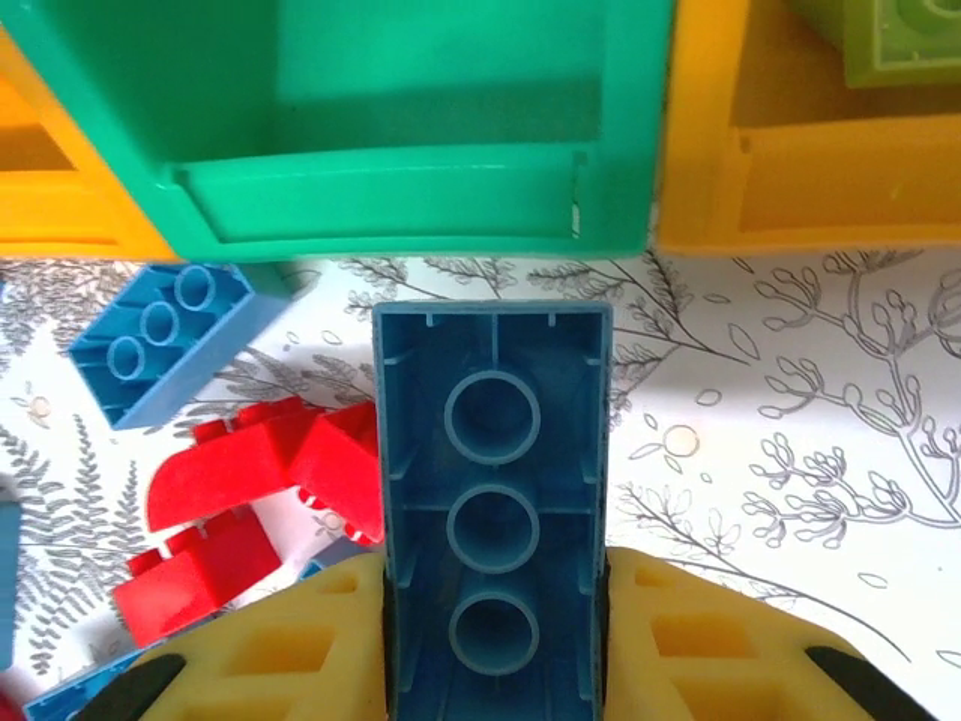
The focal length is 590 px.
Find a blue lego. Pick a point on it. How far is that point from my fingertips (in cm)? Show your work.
Where the fingertips would meet: pixel (492, 583), depth ≈ 9.3 cm
Blue lego: pixel (491, 389), depth ≈ 8.4 cm
Forward = object depth - fingertip depth = 8.4 - 9.3 = -0.9 cm
Right of the fingertips ≈ 0.0 cm
Down from the fingertips ≈ -3.1 cm
Straight-line distance = √(forward² + right² + down²) = √((-0.9)² + 0.0² + (-3.1)²) = 3.2 cm
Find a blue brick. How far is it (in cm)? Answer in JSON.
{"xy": [8, 509], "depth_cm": 21.1}
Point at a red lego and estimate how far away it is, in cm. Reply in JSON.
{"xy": [221, 556], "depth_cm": 17.1}
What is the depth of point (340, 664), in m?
0.06
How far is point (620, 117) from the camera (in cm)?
10.5
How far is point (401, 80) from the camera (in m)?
0.17
